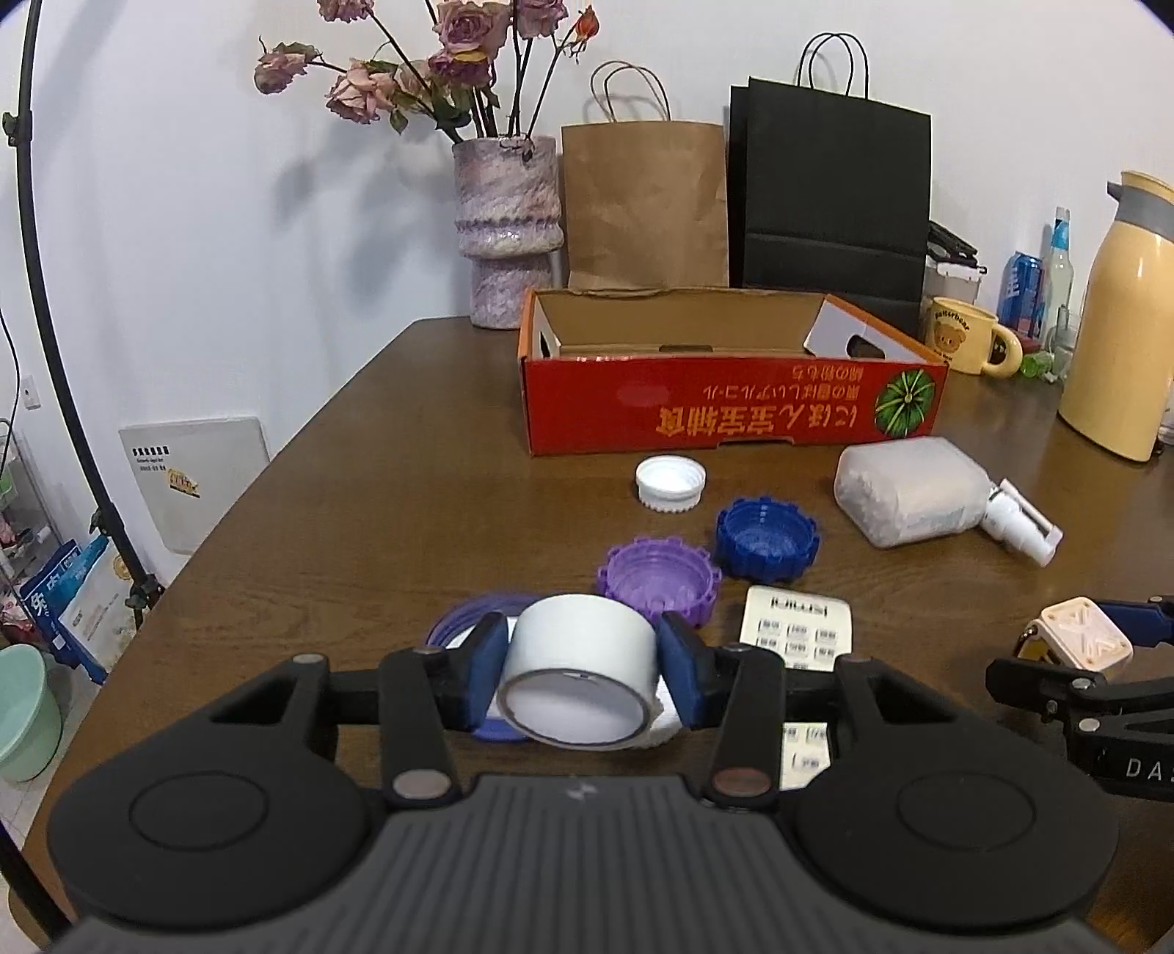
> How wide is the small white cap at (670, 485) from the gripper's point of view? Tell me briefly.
About 0.039m, judging by the image.
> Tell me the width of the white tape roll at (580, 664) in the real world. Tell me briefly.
Just about 0.038m.
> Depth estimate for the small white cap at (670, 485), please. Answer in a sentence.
The depth is 0.307m.
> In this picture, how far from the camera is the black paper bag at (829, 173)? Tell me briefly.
Looks like 0.519m.
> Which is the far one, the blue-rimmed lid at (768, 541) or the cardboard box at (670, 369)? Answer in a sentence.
That's the cardboard box.
